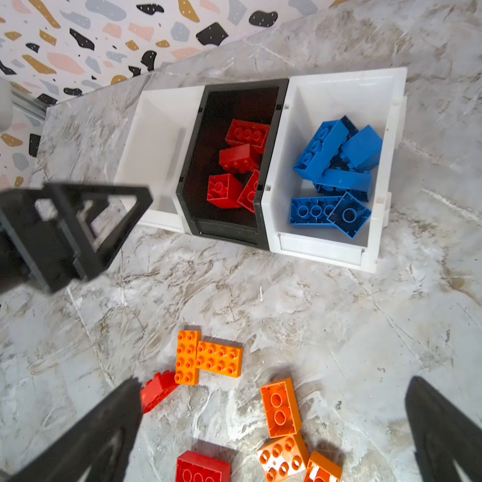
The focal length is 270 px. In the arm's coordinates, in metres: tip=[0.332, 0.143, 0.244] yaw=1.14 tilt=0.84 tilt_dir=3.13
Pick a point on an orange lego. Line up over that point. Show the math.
Orange lego: at (278, 395)
Going straight down, the gripper lands at: (356, 344)
Offset right in the image ≈ -0.089 m
Offset up in the image ≈ -0.052 m
Image right, in the arm's axes = (cos(yaw), sin(yaw)) = (cos(1.14), sin(1.14)) = (0.418, 0.909)
Image up, in the arm's axes = (-sin(yaw), cos(yaw)) = (-0.909, 0.418)
Move = offset right × image right + offset up × image up = -0.089 × (0.418, 0.909) + (-0.052) × (-0.909, 0.418) = (0.010, -0.103) m
Target = tip + move = (0.332, 0.143) + (0.010, -0.103) = (0.342, 0.040) m
Length of the move = √(0.010² + (-0.103)²) = 0.103 m
Lined up already (within 0.02 m)? 0.103 ≥ 0.02, so no
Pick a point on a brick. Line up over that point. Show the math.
Brick: at (219, 358)
Going straight down, the gripper lands at: (356, 344)
Offset right in the image ≈ -0.169 m
Offset up in the image ≈ -0.019 m
Image right, in the arm's axes = (cos(yaw), sin(yaw)) = (cos(1.14), sin(1.14)) = (0.418, 0.909)
Image up, in the arm's axes = (-sin(yaw), cos(yaw)) = (-0.909, 0.418)
Move = offset right × image right + offset up × image up = -0.169 × (0.418, 0.909) + (-0.019) × (-0.909, 0.418) = (-0.053, -0.162) m
Target = tip + move = (0.332, 0.143) + (-0.053, -0.162) = (0.279, -0.019) m
Length of the move = √((-0.053)² + (-0.162)²) = 0.170 m
Lined up already (within 0.02 m)? 0.170 ≥ 0.02, so no
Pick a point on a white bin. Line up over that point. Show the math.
White bin: at (364, 96)
Going straight down, the gripper lands at: (356, 344)
Offset right in the image ≈ 0.037 m
Offset up in the image ≈ 0.236 m
Image right, in the arm's axes = (cos(yaw), sin(yaw)) = (cos(1.14), sin(1.14)) = (0.418, 0.909)
Image up, in the arm's axes = (-sin(yaw), cos(yaw)) = (-0.909, 0.418)
Move = offset right × image right + offset up × image up = 0.037 × (0.418, 0.909) + 0.236 × (-0.909, 0.418) = (-0.199, 0.132) m
Target = tip + move = (0.332, 0.143) + (-0.199, 0.132) = (0.133, 0.275) m
Length of the move = √((-0.199)² + 0.132²) = 0.239 m
Lined up already (within 0.02 m)? 0.239 ≥ 0.02, so no
